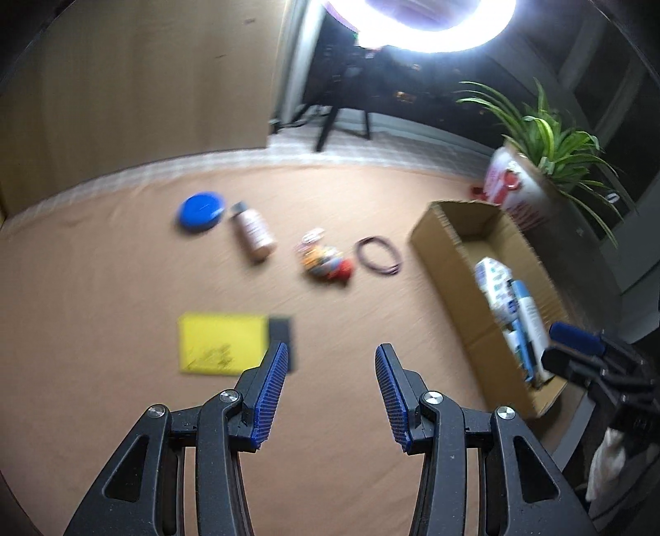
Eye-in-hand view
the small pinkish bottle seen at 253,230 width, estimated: 26 mm
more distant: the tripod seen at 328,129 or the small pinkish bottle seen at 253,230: the tripod
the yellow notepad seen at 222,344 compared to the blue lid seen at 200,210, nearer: the yellow notepad
